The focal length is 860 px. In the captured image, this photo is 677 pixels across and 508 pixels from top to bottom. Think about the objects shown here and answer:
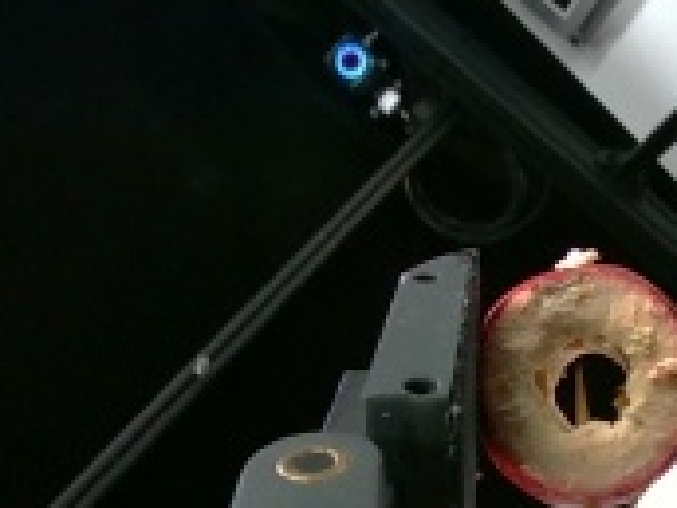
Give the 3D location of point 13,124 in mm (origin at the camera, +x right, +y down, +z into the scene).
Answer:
(-496, -204, 1488)

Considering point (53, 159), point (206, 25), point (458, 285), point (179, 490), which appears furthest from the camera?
point (206, 25)

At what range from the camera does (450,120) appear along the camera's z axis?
1628mm

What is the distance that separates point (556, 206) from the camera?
1.620 m

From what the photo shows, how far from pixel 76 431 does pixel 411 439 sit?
1.368 meters

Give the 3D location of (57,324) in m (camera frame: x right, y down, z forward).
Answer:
(-0.412, 0.108, 1.408)

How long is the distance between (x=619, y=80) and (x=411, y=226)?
553 millimetres

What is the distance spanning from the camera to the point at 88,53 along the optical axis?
155.0 cm

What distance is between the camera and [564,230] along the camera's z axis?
5.346 feet

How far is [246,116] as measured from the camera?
1.580 meters

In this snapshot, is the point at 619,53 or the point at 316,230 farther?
the point at 619,53

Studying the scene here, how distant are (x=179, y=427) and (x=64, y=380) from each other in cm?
17.9

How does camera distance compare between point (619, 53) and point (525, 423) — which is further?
point (619, 53)

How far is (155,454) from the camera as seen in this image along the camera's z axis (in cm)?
136.5

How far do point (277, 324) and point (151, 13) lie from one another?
23.34 inches

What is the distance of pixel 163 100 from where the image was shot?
1.556 metres

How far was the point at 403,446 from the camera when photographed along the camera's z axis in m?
0.076

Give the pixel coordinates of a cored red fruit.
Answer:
[592,387]
